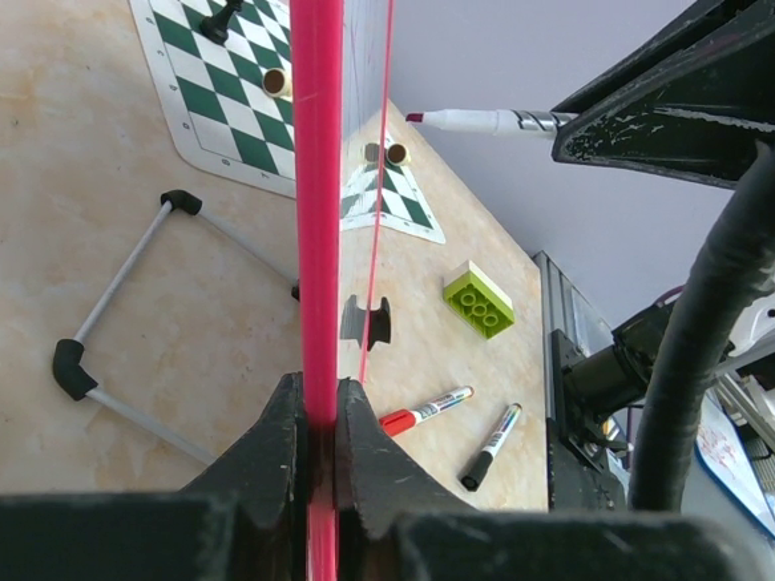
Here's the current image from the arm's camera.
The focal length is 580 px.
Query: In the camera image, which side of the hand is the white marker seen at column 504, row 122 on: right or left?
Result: right
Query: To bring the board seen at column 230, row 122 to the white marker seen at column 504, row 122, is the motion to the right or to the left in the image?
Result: right
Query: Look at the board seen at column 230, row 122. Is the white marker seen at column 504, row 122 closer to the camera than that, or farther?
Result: closer
